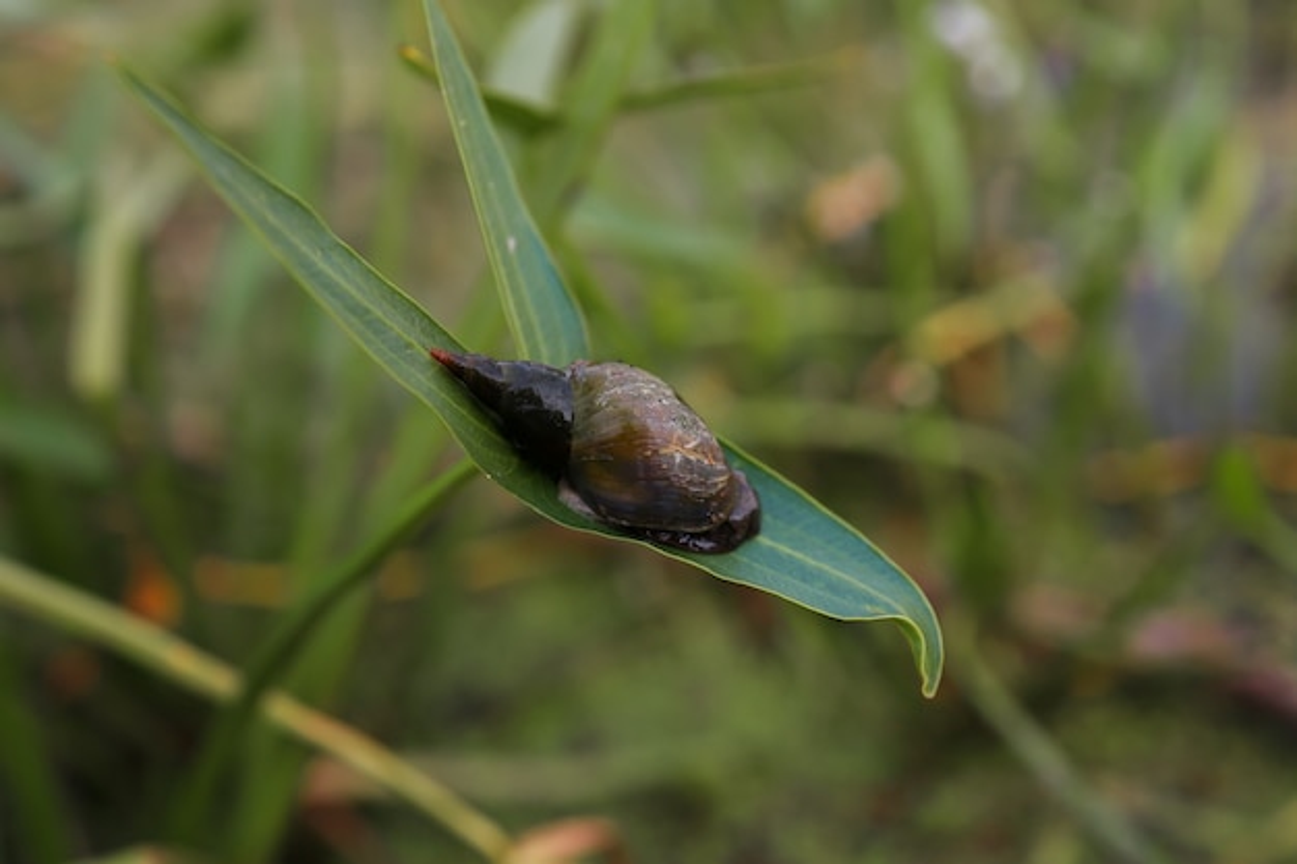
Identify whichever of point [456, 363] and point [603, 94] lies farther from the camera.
point [603, 94]
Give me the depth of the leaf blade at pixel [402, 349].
23.4 cm
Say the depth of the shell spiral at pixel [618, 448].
25.0 cm
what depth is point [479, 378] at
24.0 cm
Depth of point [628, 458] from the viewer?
25.1 cm
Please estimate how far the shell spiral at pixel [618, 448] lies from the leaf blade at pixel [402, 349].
3.4 cm
